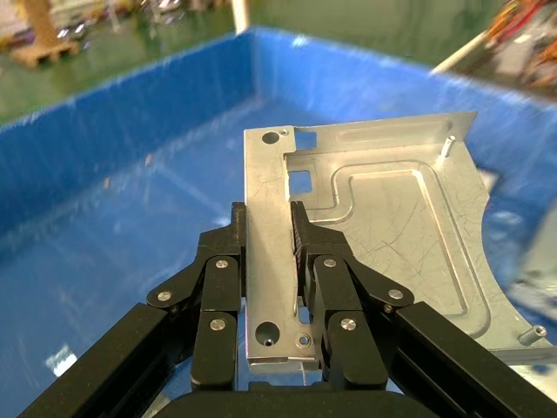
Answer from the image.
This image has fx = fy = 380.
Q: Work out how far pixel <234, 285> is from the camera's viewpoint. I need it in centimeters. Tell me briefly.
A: In camera coordinates, pixel <234, 285> has a depth of 11.0 cm.
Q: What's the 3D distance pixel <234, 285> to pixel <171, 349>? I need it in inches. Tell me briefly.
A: The vector from pixel <234, 285> to pixel <171, 349> has a length of 1.0 in.
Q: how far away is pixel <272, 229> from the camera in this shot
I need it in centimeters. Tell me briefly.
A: The camera is separated from pixel <272, 229> by 16.2 cm.
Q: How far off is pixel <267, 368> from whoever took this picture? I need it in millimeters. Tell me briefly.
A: From the lens, pixel <267, 368> is about 132 mm away.
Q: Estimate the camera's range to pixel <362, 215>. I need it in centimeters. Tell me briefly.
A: Looking through the camera, pixel <362, 215> is about 19.1 cm away.
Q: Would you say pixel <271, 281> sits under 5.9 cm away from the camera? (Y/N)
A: N
